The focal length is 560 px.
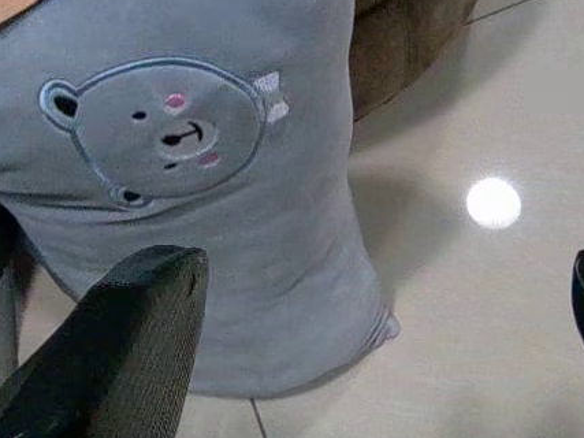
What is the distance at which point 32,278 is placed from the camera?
0.556m

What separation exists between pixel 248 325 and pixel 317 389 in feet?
0.411

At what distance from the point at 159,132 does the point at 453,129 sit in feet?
1.297

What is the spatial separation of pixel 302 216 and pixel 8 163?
0.493 feet

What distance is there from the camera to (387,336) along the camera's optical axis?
0.476 meters

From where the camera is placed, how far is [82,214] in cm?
28.3

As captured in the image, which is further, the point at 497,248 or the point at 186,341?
the point at 497,248

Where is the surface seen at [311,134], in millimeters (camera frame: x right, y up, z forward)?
(10, 42, 277)

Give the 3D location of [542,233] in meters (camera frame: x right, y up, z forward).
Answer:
(0.234, -0.014, 0.499)

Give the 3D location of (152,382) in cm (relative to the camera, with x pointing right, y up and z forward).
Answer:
(-1.9, -2.2, 7.8)

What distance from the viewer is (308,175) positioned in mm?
299

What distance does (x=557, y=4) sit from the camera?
626 mm

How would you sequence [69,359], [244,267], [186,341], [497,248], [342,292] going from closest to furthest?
[69,359], [186,341], [244,267], [342,292], [497,248]

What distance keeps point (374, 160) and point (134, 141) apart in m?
0.349

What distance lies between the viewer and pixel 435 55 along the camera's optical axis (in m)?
0.547

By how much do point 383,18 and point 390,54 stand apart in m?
0.054

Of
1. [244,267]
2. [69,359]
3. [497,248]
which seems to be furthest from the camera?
[497,248]

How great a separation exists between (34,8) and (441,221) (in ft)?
1.297

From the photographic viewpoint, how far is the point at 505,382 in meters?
0.439

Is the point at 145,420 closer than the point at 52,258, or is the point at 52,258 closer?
the point at 145,420

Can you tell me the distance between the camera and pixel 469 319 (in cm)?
47.1

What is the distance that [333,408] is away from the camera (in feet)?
1.502

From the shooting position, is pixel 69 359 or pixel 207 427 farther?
pixel 207 427
